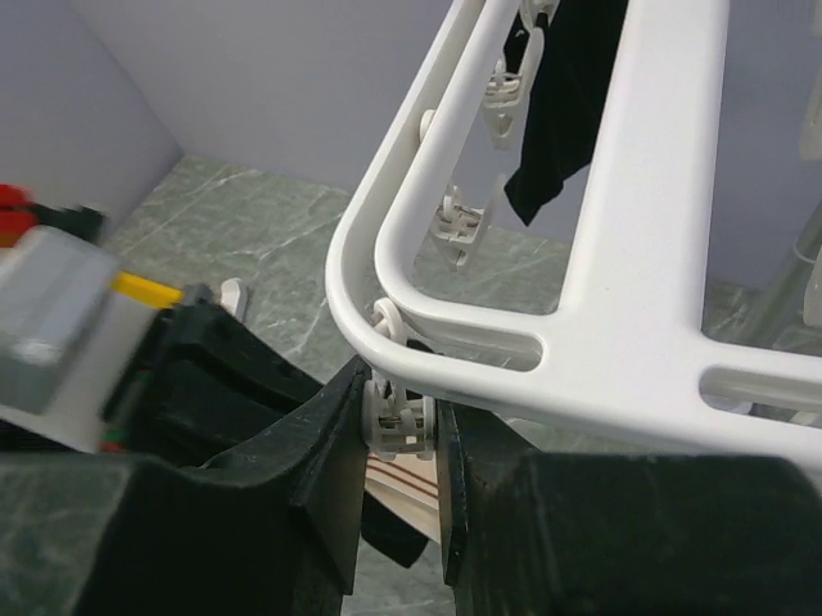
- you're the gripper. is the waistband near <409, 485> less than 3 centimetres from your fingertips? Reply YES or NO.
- NO
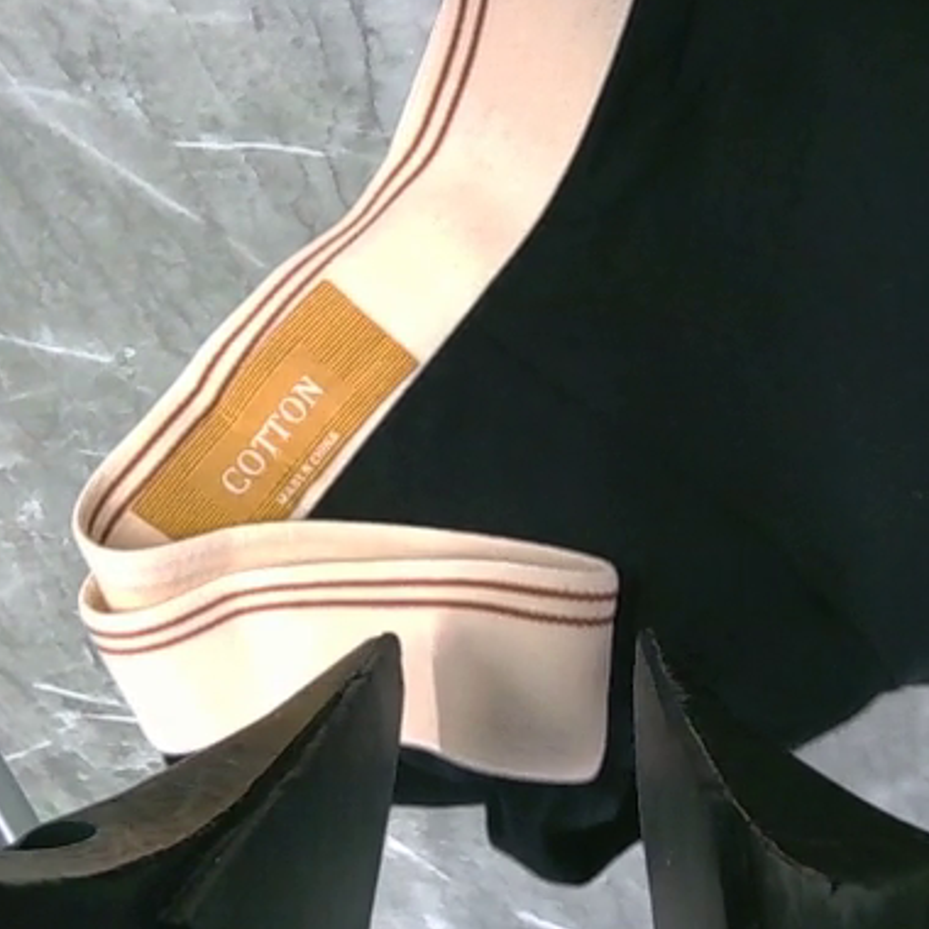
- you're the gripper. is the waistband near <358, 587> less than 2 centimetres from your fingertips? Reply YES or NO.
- NO
